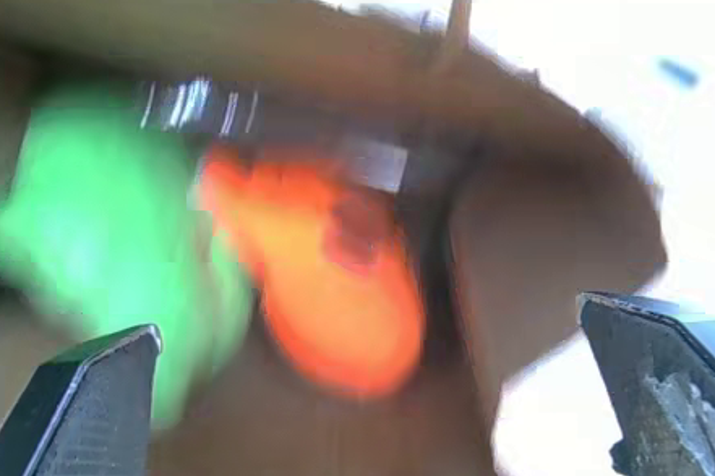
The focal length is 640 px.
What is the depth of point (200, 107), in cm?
19.6
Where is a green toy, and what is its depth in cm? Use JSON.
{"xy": [94, 230], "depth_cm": 17.8}
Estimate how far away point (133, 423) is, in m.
0.095
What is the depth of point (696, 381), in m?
0.074
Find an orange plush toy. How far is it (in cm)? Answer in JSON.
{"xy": [318, 240], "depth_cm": 21.2}
